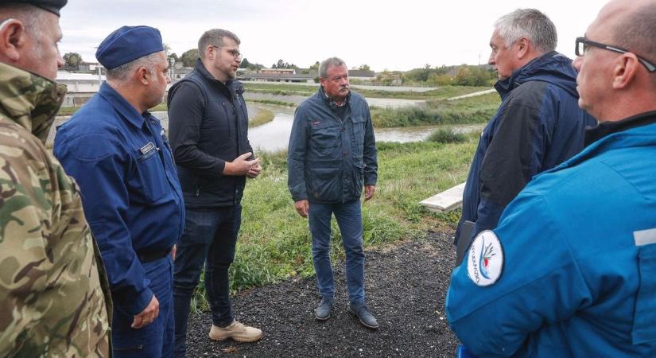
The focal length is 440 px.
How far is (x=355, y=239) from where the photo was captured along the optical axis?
3.70 metres

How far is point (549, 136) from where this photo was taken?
2291 mm

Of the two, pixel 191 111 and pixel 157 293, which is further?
pixel 191 111

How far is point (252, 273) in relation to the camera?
4188 millimetres

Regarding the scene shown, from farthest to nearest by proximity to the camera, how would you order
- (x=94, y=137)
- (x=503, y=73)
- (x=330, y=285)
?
(x=330, y=285) > (x=503, y=73) > (x=94, y=137)

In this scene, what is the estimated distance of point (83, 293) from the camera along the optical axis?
1309mm

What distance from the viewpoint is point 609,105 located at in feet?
4.24

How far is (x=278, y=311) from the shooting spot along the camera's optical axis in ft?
12.1

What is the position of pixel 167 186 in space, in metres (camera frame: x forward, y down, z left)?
(2.29, 0.04, 0.84)

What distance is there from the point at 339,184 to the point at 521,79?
63.8 inches

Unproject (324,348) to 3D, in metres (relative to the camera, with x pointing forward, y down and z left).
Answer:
(3.21, 1.24, 0.02)

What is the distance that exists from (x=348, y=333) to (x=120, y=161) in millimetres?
2202

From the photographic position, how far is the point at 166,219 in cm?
222

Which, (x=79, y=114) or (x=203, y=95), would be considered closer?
(x=79, y=114)

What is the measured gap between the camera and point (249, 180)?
37.5ft

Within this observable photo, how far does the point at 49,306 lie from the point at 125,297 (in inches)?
33.7

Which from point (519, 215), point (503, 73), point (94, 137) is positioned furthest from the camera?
point (503, 73)

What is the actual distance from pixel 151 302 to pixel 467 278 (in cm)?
151

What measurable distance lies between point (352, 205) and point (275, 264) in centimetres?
132

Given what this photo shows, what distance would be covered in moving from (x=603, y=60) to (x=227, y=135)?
2.44 m

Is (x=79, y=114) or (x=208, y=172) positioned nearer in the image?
(x=79, y=114)

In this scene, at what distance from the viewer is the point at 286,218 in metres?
6.43

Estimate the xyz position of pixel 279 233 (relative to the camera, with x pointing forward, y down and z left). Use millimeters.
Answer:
(5359, 666, 593)
